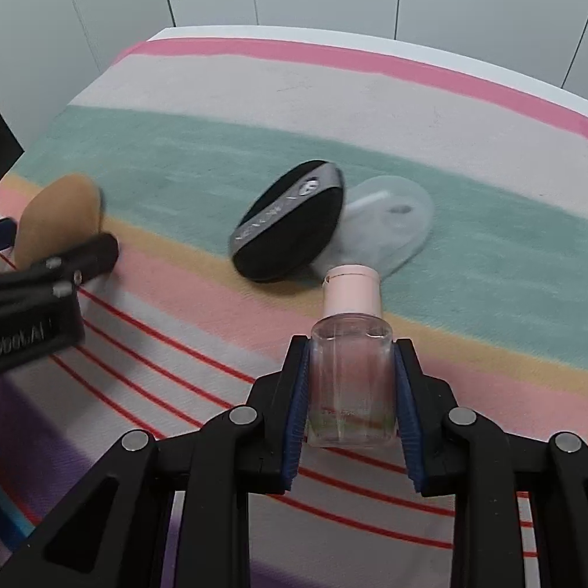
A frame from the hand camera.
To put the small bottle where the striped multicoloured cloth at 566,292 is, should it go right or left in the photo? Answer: right
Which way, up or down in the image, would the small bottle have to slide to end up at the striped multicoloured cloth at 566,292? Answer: up
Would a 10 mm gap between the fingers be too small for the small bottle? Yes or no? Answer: yes
